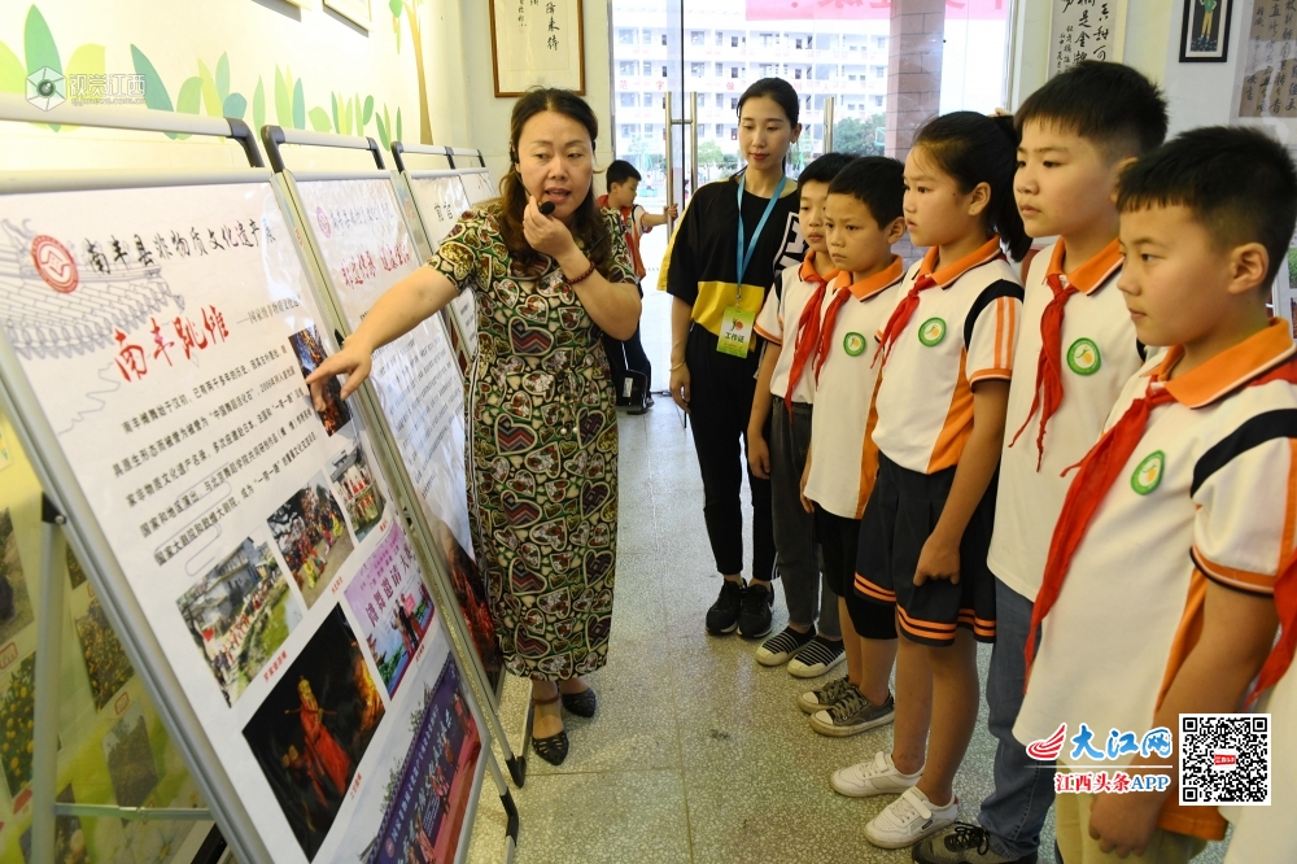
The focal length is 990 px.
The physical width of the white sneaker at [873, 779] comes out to 0.09 meters.
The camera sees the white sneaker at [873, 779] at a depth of 2.15 meters.
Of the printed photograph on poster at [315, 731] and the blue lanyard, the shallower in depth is the printed photograph on poster.
